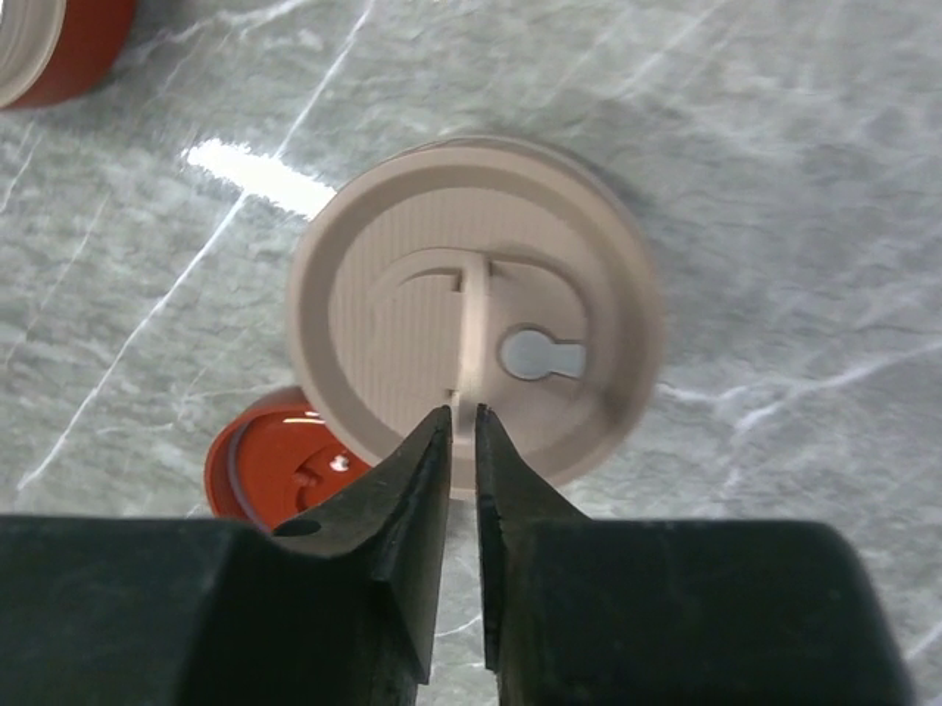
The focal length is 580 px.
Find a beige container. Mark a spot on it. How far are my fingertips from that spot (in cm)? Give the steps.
Where the fingertips would meet: pixel (461, 421), depth: about 14.9 cm
Beige container: pixel (465, 243), depth: about 16.9 cm
Ahead = object depth - fingertip depth = 16.9 - 14.9 = 2.0 cm
Right of the fingertips: about 0.1 cm
Down from the fingertips: about -4.9 cm
Distance = sqrt(ahead^2 + right^2 + down^2) = sqrt(2.0^2 + 0.1^2 + (-4.9)^2) = 5.3 cm
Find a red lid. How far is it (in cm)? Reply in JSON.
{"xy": [275, 462], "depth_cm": 27.8}
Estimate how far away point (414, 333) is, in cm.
17.7
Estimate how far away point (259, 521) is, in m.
0.298
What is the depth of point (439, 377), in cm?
18.2
